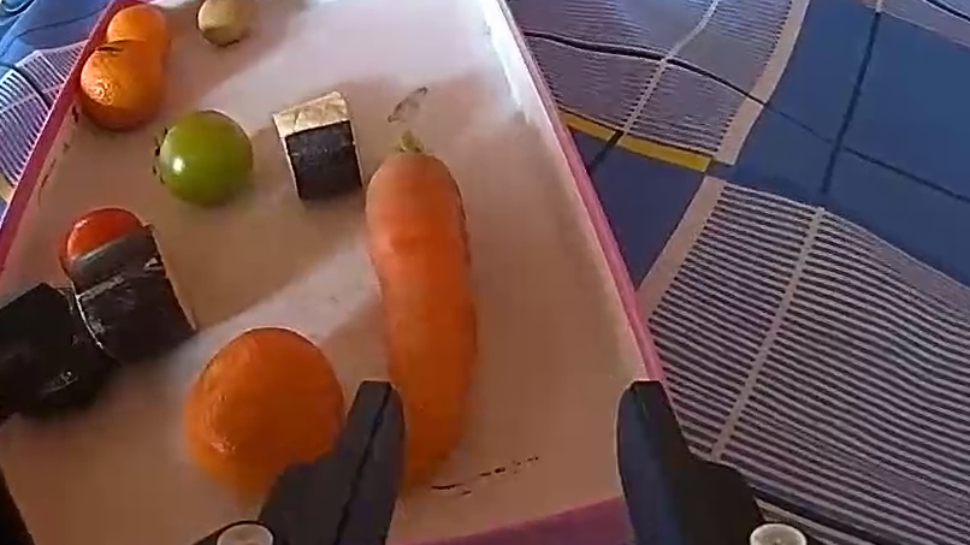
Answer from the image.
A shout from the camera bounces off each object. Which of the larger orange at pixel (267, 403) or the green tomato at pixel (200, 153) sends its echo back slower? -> The green tomato.
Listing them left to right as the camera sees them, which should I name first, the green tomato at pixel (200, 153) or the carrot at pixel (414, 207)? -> The green tomato.
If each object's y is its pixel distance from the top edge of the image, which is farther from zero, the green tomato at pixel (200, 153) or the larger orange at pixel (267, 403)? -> The larger orange.
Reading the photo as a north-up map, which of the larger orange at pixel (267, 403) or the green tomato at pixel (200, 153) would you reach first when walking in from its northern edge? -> The green tomato.
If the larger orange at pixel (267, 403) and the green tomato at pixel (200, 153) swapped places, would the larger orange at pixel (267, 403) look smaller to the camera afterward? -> Yes.
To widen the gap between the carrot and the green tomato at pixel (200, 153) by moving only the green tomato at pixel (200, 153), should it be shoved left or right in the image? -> Left.
